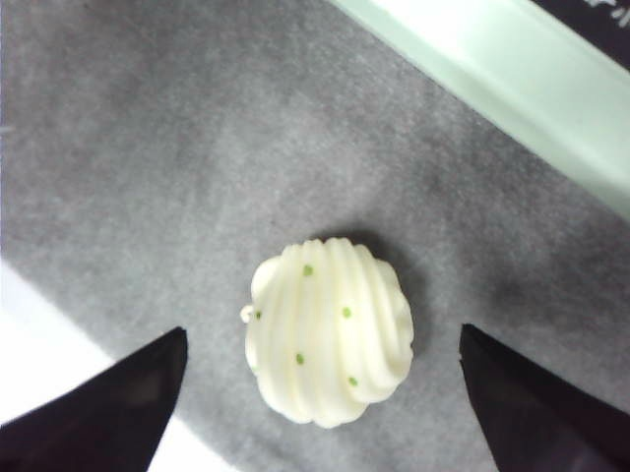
Is the spot at pixel (116,198) at less than 28 centimeters from the camera? True or false?

True.

Is the spot at pixel (58,127) at less than 30 centimeters from the camera? True or false?

True.

Is the spot at pixel (439,431) at less than 30 centimeters from the camera? True or false?

True.

Is the spot at pixel (51,322) at less than 40 centimeters from the camera? True or false?

True.

